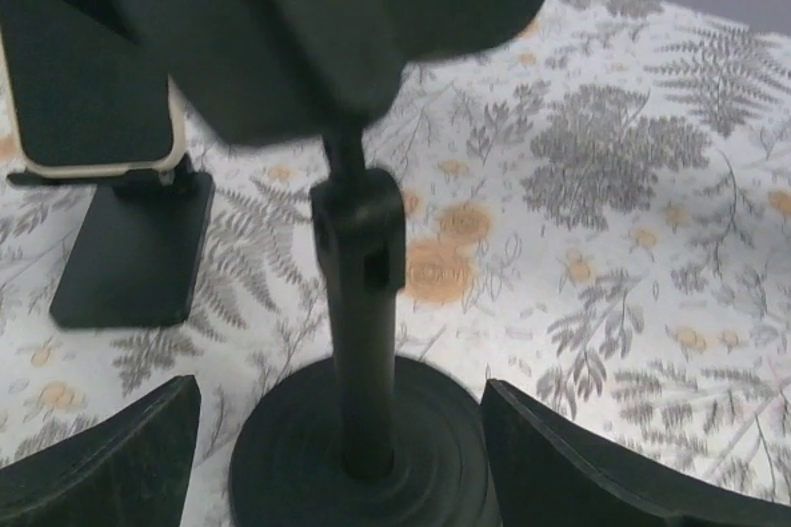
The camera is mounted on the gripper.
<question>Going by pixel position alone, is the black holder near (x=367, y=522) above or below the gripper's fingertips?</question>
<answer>The black holder near (x=367, y=522) appears below the gripper's fingertips in the image.</answer>
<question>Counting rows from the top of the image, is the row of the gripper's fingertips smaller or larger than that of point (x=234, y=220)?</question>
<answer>The row number is larger for the gripper's fingertips.</answer>
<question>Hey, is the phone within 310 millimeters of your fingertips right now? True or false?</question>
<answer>true</answer>
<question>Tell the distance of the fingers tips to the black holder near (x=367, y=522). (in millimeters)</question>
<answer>Looks like 87 millimeters.</answer>
